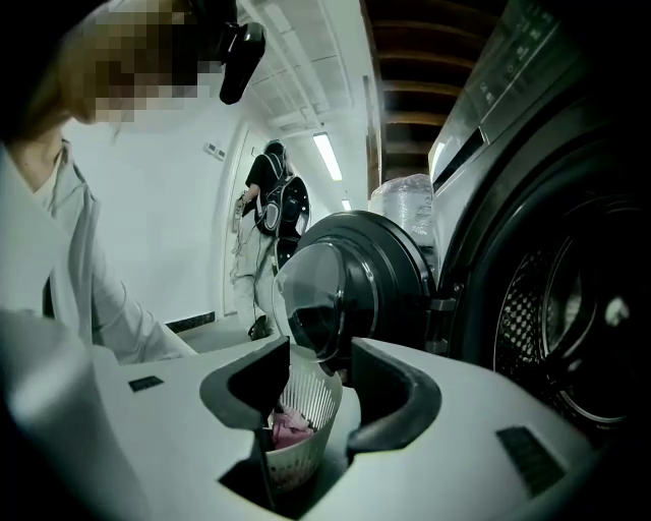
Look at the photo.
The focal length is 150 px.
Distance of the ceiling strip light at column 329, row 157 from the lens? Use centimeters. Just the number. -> 211.8
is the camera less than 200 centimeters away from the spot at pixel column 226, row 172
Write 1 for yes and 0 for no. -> 1
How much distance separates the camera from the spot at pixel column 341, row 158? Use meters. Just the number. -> 2.365
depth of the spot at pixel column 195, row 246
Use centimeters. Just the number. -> 100.6
